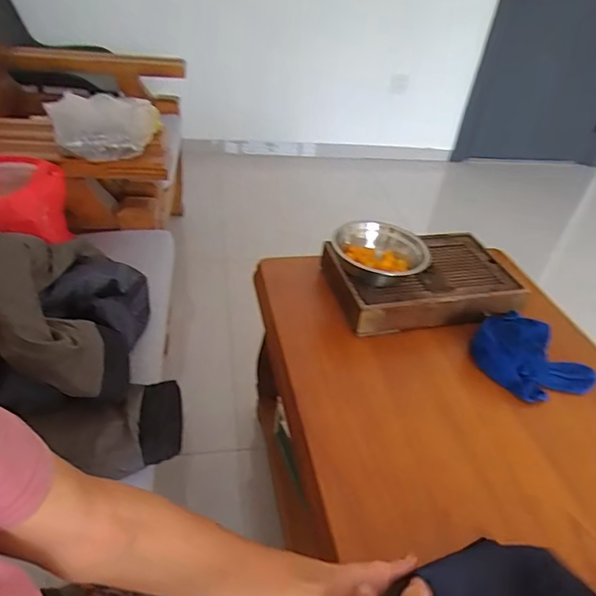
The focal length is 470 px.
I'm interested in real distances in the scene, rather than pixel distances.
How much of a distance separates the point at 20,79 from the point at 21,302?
1.416 metres

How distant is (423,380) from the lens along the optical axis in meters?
0.748

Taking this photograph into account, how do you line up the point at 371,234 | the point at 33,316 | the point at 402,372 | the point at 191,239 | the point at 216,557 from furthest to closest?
the point at 191,239 > the point at 371,234 > the point at 402,372 > the point at 33,316 > the point at 216,557

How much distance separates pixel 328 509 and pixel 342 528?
0.027 m

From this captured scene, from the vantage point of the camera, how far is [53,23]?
76.51 inches

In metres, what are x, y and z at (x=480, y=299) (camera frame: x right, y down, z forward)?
(0.325, 0.003, 0.839)

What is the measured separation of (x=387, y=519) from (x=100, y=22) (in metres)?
2.104

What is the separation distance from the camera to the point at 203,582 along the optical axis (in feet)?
1.248

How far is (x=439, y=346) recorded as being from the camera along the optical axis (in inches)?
31.71

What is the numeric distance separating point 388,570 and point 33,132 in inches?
41.56

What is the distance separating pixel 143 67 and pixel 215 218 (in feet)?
2.033

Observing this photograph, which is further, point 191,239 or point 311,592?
point 191,239

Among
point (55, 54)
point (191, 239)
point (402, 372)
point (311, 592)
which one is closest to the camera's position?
point (311, 592)

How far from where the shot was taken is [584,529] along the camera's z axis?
0.575 meters

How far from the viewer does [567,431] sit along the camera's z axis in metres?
0.689

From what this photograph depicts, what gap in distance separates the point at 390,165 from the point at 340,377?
2228mm

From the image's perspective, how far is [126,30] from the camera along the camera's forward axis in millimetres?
1901

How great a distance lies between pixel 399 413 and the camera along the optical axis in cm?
70.0

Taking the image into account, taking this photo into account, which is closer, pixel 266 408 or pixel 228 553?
pixel 228 553

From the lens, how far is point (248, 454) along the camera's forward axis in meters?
1.122

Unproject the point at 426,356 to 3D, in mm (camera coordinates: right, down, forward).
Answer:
(214, 98, 786)

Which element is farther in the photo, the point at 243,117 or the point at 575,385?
the point at 243,117

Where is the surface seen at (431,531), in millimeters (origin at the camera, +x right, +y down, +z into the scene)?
(162, 285, 576)
